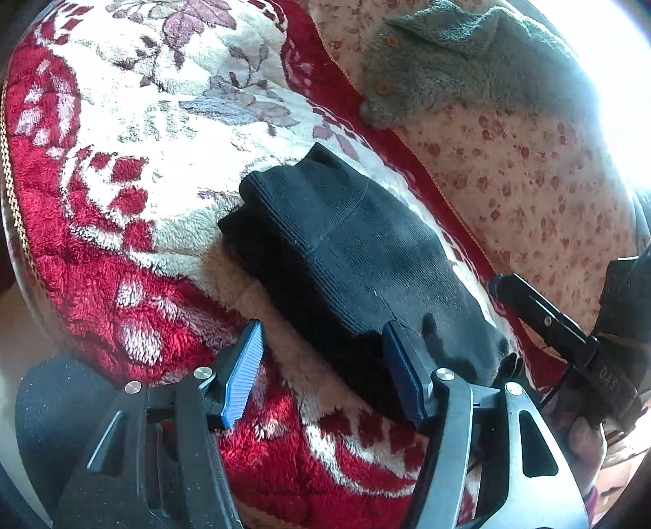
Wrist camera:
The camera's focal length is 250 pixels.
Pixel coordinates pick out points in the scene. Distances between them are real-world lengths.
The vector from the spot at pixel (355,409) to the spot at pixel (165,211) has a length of 17.2cm.
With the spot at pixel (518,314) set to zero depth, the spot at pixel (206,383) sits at -4.1cm.
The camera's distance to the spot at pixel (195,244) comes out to 13.2cm.
